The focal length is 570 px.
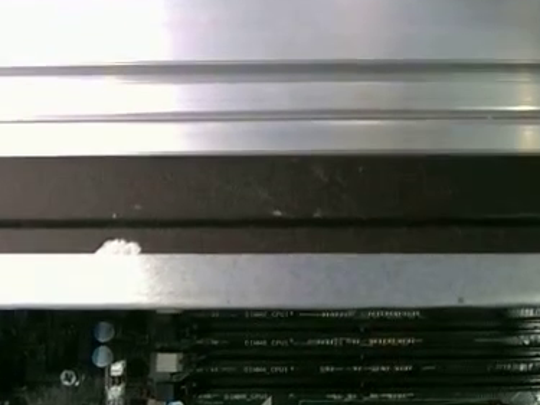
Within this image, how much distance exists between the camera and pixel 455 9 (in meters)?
0.248

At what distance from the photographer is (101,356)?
212 millimetres

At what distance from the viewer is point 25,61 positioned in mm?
264

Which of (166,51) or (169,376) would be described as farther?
(166,51)

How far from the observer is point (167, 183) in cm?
7.0

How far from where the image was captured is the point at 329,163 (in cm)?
6.9

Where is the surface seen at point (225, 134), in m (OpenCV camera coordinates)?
(-0.019, -0.030, 0.256)

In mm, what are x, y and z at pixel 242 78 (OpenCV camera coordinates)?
(-12, -54, 256)

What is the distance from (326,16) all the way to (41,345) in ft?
0.583

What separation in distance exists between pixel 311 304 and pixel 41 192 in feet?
0.116

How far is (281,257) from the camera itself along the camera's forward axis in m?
0.069

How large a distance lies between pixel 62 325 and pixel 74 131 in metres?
0.087

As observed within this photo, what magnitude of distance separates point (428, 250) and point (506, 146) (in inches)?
7.84

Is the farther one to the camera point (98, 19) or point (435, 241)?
point (98, 19)

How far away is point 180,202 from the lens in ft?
0.230

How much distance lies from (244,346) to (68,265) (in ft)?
0.490

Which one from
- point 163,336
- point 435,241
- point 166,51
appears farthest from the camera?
point 166,51

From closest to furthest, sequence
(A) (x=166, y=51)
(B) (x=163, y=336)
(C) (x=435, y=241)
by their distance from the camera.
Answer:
(C) (x=435, y=241) → (B) (x=163, y=336) → (A) (x=166, y=51)

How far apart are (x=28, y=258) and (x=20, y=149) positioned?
21.0 centimetres

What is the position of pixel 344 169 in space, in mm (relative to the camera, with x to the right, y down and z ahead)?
(9, -4, 68)

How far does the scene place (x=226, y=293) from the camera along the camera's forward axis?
6.9cm

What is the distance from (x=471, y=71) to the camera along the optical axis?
0.247 meters

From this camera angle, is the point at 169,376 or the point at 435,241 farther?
the point at 169,376
